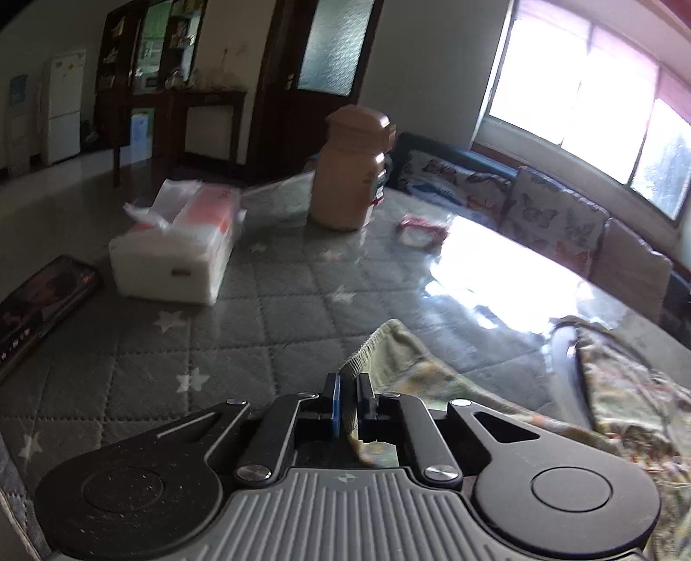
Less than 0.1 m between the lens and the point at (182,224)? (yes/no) no
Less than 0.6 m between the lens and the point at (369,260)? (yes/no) yes
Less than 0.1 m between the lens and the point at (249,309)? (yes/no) no
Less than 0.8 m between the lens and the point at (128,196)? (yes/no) no
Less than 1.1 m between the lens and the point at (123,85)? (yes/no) no
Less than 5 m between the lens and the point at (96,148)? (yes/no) yes
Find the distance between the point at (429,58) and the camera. That's 1.48 m.
